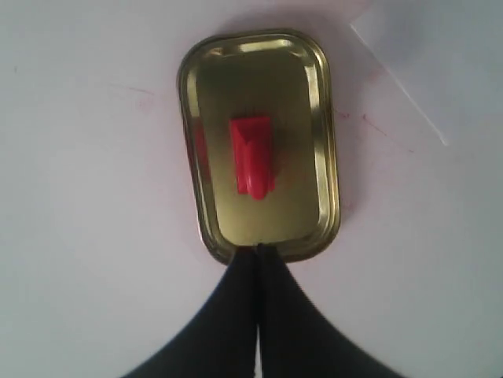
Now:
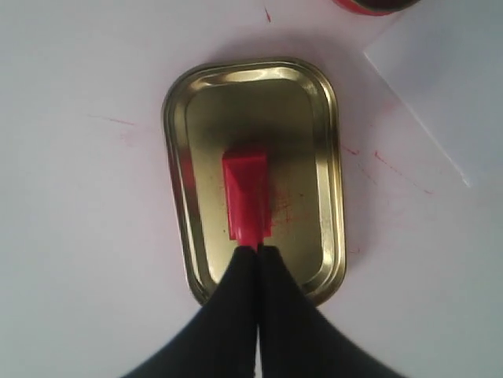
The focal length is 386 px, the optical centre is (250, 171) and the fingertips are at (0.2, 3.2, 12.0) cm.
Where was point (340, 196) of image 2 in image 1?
[334, 157]
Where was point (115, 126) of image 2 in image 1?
[133, 95]
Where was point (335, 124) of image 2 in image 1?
[328, 90]
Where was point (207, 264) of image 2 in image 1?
[218, 222]
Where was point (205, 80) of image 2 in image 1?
[215, 51]
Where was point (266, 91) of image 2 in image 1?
[268, 61]
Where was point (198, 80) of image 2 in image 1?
[209, 51]
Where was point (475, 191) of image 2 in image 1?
[451, 150]
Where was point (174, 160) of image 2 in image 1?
[188, 124]
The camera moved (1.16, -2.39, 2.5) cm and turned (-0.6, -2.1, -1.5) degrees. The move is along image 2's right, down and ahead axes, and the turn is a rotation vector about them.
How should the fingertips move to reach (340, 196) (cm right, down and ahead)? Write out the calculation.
In image 1: (334, 157)
Lens distortion: small
Without the rotation = (334, 157) rotated by (0.6, 2.1, 1.5) degrees = (349, 155)
Disparity in y = 155 - 196 = -41 px
Pixels from centre = 155 - 171 = -16 px
Depth = (focal length * move down - pixels from centre * move ahead) / disparity = (386 * (-2.39) - (-16) * 2.5) / (-41) = (-922.54 - (-40)) / (-41) = -882.54 / (-41) = 21.5 cm
Right of the camera = (x - centre x) * depth / focal length = (340 - 250) * 21.5 / 386 = 5.0 cm
Down from the camera = (y - centre y) * depth / focal length = (196 - 171) * 21.5 / 386 = 1.4 cm
Offset = (right, down, depth) - fingertips = (5.0, 1.4, 21.5) - (0.2, 3.2, 12.0) = (4.8, -1.8, 9.5) cm
Between the fingers? no
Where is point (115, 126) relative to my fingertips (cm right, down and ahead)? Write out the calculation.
In image 1: (133, 95)
Lens distortion: small
Without the rotation = (133, 95) rotated by (0.6, 2.1, 1.5) degrees = (150, 89)
Disparity in y = 89 - 126 = -37 px
Pixels from centre = 89 - 171 = -82 px
Depth = (focal length * move down - pixels from centre * move ahead) / disparity = (386 * (-2.39) - (-82) * 2.5) / (-37) = (-922.54 - (-205)) / (-37) = -717.54 / (-37) = 19.4 cm
Right of the camera = (x - centre x) * depth / focal length = (115 - 250) * 19.4 / 386 = -6.8 cm
Down from the camera = (y - centre y) * depth / focal length = (126 - 171) * 19.4 / 386 = -2.3 cm
Offset = (right, down, depth) - fingertips = (-6.8, -2.3, 19.4) - (0.2, 3.2, 12.0) = (-7.0, -5.5, 7.4) cm
Between the fingers? no
